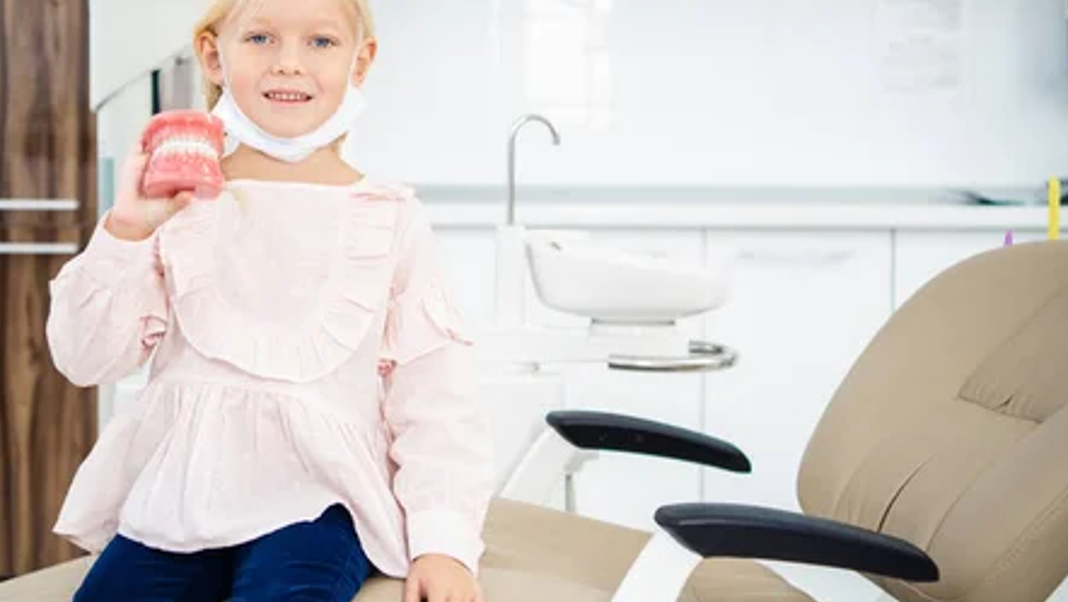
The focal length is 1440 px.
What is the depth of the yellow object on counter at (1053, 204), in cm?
267.4
